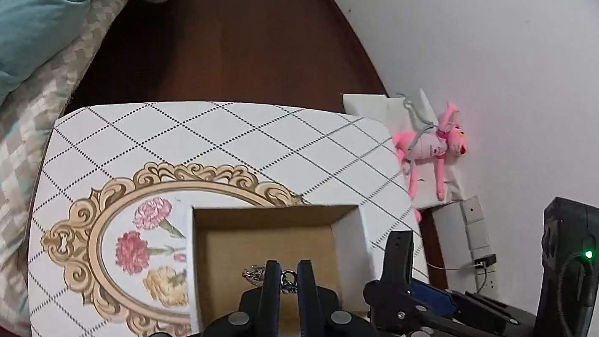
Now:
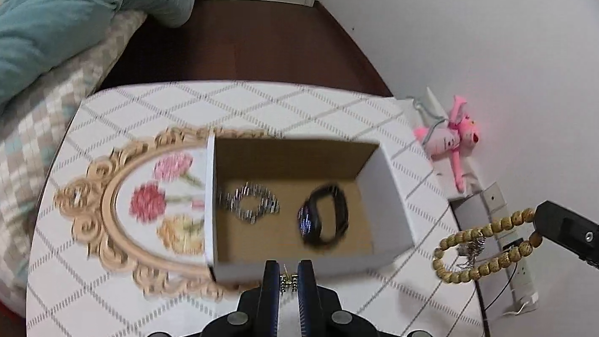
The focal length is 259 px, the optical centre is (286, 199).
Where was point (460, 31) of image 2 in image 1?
[464, 36]
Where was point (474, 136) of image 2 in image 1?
[462, 148]
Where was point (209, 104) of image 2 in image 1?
[188, 132]
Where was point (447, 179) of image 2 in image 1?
[428, 184]
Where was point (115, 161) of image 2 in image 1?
[95, 204]
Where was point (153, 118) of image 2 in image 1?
[130, 150]
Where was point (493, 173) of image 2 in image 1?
[474, 185]
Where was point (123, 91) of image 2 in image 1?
[97, 111]
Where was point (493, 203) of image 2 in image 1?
[471, 215]
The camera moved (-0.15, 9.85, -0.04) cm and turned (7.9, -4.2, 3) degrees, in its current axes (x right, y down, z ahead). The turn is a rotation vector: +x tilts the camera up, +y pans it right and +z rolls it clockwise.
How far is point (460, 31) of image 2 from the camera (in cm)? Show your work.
In image 1: (464, 36)
Lens distortion: too large to triangulate
Depth by eye: about 62.6 cm
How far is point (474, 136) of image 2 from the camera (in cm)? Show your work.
In image 1: (462, 148)
Lens distortion: too large to triangulate
Depth by eye: about 64.0 cm
